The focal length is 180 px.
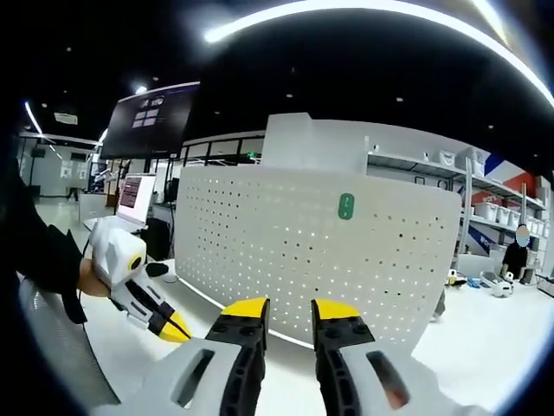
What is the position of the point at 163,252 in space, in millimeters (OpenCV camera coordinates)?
(-1870, 619, 2296)

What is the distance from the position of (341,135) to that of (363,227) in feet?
8.935

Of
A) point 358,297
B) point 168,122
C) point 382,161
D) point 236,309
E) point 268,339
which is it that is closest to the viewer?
point 236,309

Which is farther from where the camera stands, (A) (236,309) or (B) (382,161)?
(B) (382,161)

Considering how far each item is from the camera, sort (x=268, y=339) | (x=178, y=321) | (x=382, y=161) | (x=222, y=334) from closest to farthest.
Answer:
1. (x=222, y=334)
2. (x=178, y=321)
3. (x=268, y=339)
4. (x=382, y=161)

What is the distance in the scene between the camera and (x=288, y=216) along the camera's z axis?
0.347m

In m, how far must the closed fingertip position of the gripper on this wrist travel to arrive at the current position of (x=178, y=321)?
0.203

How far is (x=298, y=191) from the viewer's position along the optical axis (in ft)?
1.114

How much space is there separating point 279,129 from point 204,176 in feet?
9.310

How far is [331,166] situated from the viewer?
2.655 metres

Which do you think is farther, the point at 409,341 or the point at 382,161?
the point at 382,161

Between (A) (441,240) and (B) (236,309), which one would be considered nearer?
(B) (236,309)

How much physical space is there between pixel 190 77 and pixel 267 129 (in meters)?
1.693

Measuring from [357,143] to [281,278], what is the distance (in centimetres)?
269.9

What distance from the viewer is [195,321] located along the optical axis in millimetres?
339

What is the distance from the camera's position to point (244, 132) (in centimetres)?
391.2

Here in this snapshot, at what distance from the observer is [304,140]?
2.801 metres

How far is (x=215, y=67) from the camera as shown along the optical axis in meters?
1.872

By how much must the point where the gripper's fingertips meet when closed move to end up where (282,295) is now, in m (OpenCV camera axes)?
(-0.018, 0.118, 0.225)

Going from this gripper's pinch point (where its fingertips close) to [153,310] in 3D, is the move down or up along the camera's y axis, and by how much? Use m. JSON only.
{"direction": "down", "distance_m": 0.078}

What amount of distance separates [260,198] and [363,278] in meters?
0.254

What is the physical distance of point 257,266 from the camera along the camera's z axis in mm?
377

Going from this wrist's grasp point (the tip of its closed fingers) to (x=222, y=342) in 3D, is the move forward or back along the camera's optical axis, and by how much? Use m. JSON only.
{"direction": "back", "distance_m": 0.073}

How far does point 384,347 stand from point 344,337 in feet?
0.063

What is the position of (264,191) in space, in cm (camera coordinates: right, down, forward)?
(-4.3, -4.3, 37.0)

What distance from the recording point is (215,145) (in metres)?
4.470

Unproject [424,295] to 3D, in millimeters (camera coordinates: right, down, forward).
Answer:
(250, 151, 234)
